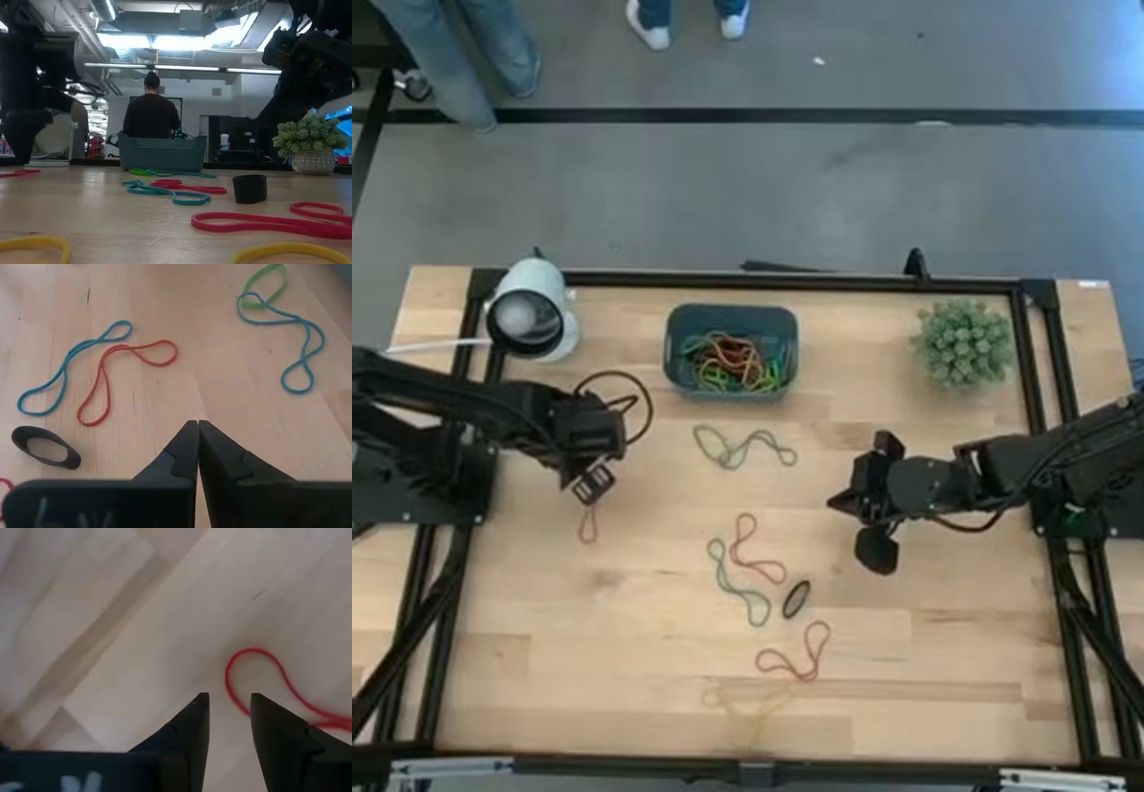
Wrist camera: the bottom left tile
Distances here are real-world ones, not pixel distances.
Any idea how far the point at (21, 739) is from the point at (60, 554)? about 11.6 centimeters
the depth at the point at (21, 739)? about 16.1 centimeters
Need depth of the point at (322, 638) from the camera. about 10.1 centimeters
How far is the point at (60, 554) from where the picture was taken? about 13.3 centimeters
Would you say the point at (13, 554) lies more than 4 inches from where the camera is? yep
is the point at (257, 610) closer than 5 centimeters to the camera nope
